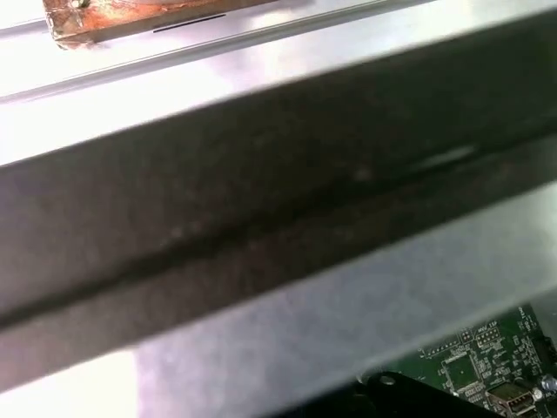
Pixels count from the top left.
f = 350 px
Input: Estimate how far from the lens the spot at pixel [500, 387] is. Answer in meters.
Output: That's 0.171 m.
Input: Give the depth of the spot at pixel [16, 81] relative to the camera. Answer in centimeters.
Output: Approximately 18.9 cm.
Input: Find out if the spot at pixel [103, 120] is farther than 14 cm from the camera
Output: yes
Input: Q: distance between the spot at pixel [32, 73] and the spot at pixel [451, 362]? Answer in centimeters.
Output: Roughly 27.2 cm in a straight line.
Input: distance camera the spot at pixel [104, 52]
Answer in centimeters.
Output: The depth is 19.7 cm.
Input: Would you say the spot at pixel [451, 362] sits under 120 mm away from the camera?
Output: no
